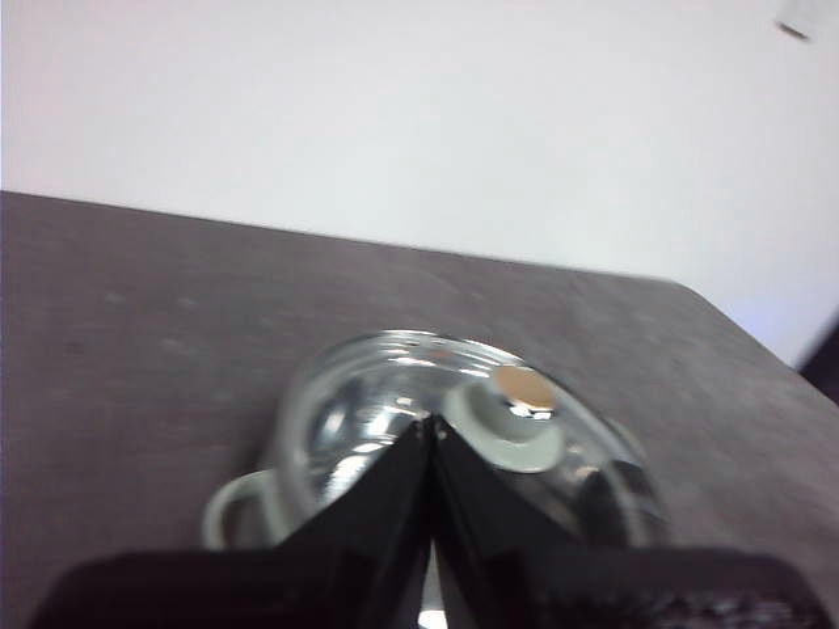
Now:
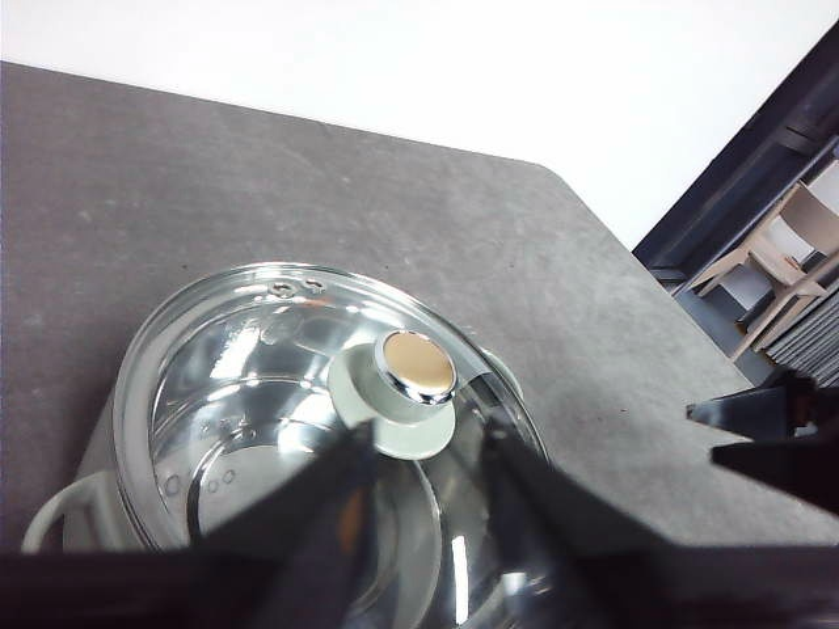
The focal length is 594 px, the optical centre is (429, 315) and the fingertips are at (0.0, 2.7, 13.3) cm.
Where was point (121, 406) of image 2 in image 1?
[284, 422]
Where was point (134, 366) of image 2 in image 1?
[295, 398]
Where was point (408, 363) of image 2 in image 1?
[514, 387]
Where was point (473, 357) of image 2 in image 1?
[585, 413]
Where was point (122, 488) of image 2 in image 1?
[282, 477]
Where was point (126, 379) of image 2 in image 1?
[287, 405]
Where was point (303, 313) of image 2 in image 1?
[429, 373]
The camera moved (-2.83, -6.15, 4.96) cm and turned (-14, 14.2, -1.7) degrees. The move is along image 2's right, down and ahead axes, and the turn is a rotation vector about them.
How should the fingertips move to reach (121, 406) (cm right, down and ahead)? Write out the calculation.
Match in image 1: (284, 422)
Lens distortion: small
Without the rotation = (284, 422) rotated by (14, -14.2, 1.7) degrees = (116, 271)
Shift in y = 271 - 406 = -135 px
Pixels from centre = 271 - 315 = -44 px
Depth = (focal length * move down - pixels from centre * move ahead) / shift = (594 * (-6.15) - (-44) * 4.96) / (-135) = (-3653.1 - (-218.24)) / (-135) = -3434.86 / (-135) = 25.4 cm
Right of the camera = (x - centre x) * depth / focal length = (121 - 429) * 25.4 / 594 = -13.2 cm
Down from the camera = (y - centre y) * depth / focal length = (406 - 315) * 25.4 / 594 = 3.9 cm
Offset = (right, down, depth) - fingertips = (-13.2, 3.9, 25.4) - (0.0, 2.7, 13.3) = (-13.2, 1.2, 12.1) cm
Is that point where the fingertips would close? no
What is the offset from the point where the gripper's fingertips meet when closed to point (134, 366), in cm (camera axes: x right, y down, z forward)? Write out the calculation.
Match in image 1: (295, 398)
Lens distortion: small
Without the rotation = (295, 398) rotated by (14, -14.2, 1.7) degrees = (127, 246)
Shift in y = 246 - 366 = -120 px
Pixels from centre = 246 - 315 = -69 px
Depth = (focal length * move down - pixels from centre * move ahead) / shift = (594 * (-6.15) - (-69) * 4.96) / (-120) = (-3653.1 - (-342.24)) / (-120) = -3310.86 / (-120) = 27.6 cm
Right of the camera = (x - centre x) * depth / focal length = (134 - 429) * 27.6 / 594 = -13.7 cm
Down from the camera = (y - centre y) * depth / focal length = (366 - 315) * 27.6 / 594 = 2.4 cm
Offset = (right, down, depth) - fingertips = (-13.7, 2.4, 27.6) - (0.0, 2.7, 13.3) = (-13.7, -0.3, 14.3) cm
Is that point where the fingertips would close? no
